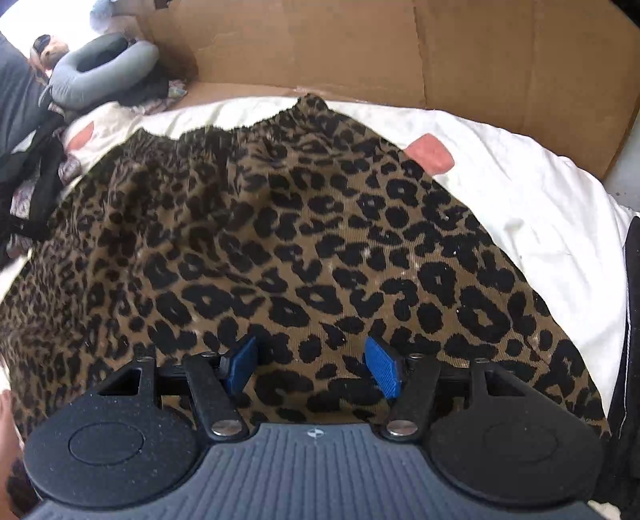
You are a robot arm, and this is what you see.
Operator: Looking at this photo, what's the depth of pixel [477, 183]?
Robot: 205 millimeters
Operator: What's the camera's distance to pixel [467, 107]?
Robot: 249 millimeters
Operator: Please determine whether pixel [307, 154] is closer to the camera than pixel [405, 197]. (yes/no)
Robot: no
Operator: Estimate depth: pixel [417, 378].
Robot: 74 millimeters
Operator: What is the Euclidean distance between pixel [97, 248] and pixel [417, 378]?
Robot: 258 millimeters
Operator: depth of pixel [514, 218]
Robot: 177 millimeters
